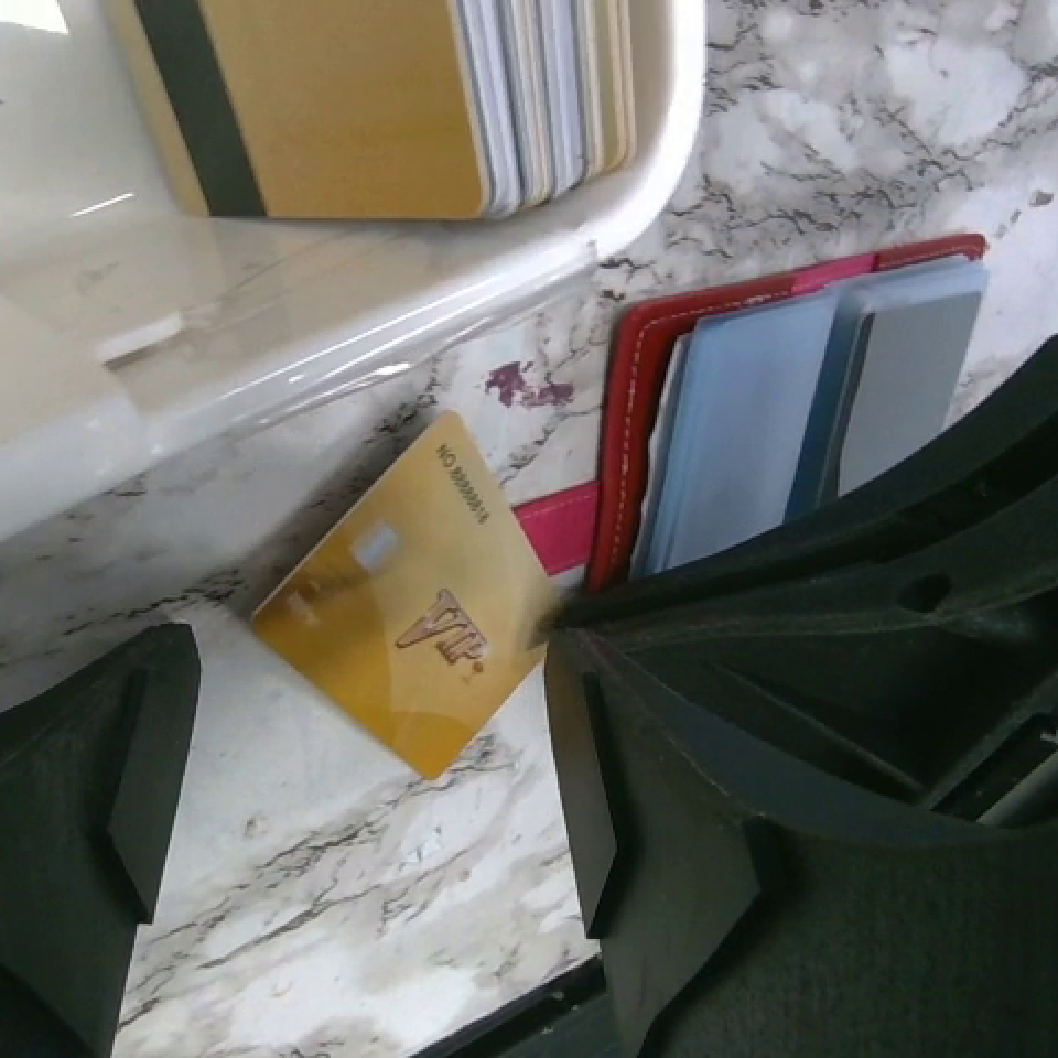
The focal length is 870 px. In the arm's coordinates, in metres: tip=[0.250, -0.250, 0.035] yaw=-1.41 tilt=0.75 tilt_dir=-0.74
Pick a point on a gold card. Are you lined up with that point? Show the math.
Gold card: pixel (413, 616)
Going straight down, the gripper lands at: (323, 613)
Error right in the picture ≈ 0.021 m
Error up in the picture ≈ -0.008 m
Picture right, in the arm's axes = (cos(yaw), sin(yaw)) = (cos(-1.41), sin(-1.41)) = (0.160, -0.987)
Picture up, in the arm's axes = (-sin(yaw), cos(yaw)) = (0.987, 0.160)
Move = error right × picture right + error up × picture up = 0.021 × (0.160, -0.987) + (-0.008) × (0.987, 0.160) = (-0.005, -0.022) m
New position = tip + move = (0.250, -0.250) + (-0.005, -0.022) = (0.245, -0.272) m
Distance to move = √((-0.005)² + (-0.022)²) = 0.023 m
Lined up (within 0.02 m)? 0.023 ≥ 0.02, so no
